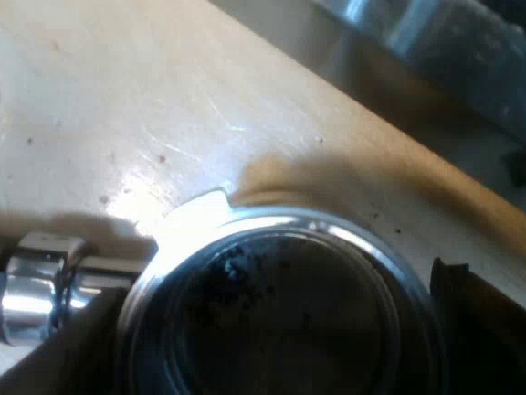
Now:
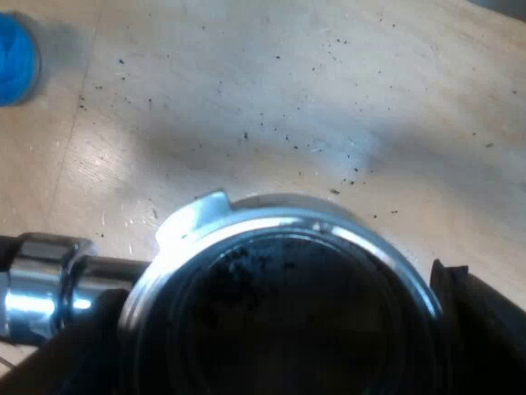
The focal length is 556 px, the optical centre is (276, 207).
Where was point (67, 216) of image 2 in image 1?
out of view
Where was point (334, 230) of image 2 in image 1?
moved
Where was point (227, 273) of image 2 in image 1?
moved
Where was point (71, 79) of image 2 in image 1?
out of view
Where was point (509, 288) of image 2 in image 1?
out of view
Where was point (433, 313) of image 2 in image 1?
moved
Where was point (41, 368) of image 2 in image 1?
on the gripper
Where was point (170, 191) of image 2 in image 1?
out of view
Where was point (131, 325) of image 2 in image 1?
moved
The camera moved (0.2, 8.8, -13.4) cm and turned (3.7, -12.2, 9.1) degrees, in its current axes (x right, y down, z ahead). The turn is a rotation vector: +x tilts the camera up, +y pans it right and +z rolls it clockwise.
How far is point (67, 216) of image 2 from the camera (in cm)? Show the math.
Same point in image 1: out of view, so can't triangulate
Estimated depth ≈ 30.8 cm
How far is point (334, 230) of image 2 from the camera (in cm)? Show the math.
Same point in image 1: it moved, so can't triangulate
Estimated depth ≈ 10.1 cm
